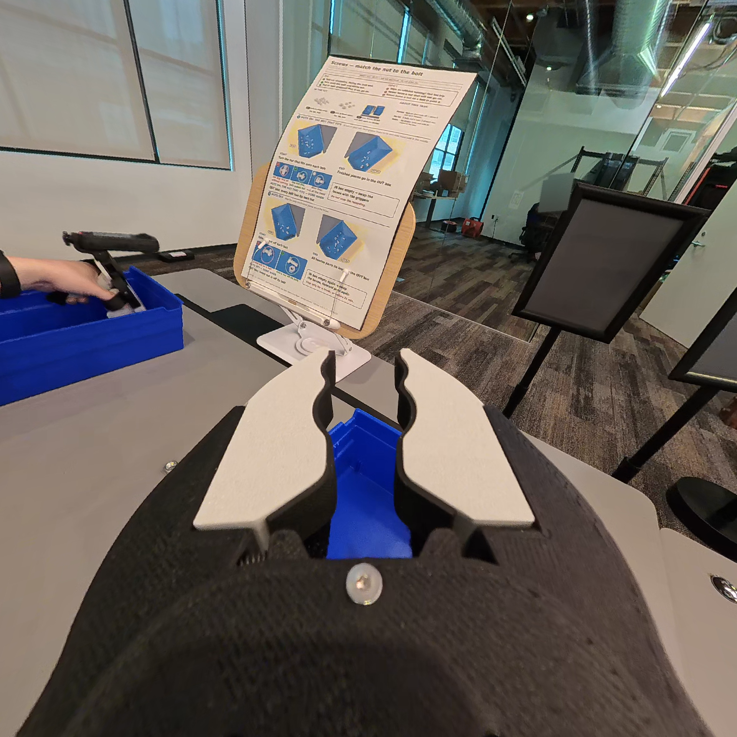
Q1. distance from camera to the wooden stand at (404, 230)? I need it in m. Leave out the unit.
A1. 0.47

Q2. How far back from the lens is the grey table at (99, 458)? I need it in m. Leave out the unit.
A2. 0.41

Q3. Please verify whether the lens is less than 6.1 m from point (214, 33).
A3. yes

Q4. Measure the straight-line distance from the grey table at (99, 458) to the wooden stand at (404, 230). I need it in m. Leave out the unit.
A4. 0.53

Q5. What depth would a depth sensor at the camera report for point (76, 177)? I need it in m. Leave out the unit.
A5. 2.22

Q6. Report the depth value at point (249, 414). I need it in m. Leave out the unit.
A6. 0.09

